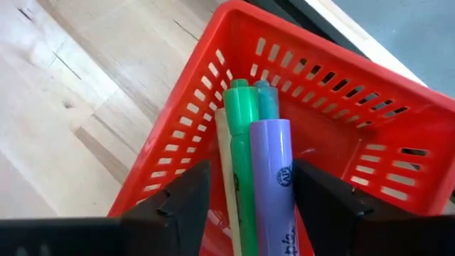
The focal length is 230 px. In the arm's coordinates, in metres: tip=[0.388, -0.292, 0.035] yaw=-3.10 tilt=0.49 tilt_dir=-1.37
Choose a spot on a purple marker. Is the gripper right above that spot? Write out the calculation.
Purple marker: pixel (271, 130)
Going straight down, the gripper lands at: (253, 167)
Error right in the image ≈ 0.008 m
Error up in the image ≈ 0.017 m
Image right, in the arm's axes = (cos(yaw), sin(yaw)) = (cos(-3.10), sin(-3.10)) = (-0.999, -0.042)
Image up, in the arm's axes = (-sin(yaw), cos(yaw)) = (0.042, -0.999)
Move = error right × image right + error up × image up = 0.008 × (-0.999, -0.042) + 0.017 × (0.042, -0.999) = (-0.007, -0.017) m
Target = tip + move = (0.388, -0.292) + (-0.007, -0.017) = (0.381, -0.309) m
Distance to move = √((-0.007)² + (-0.017)²) = 0.018 m
Lined up (within 0.02 m)? 0.018 < 0.02, so yes
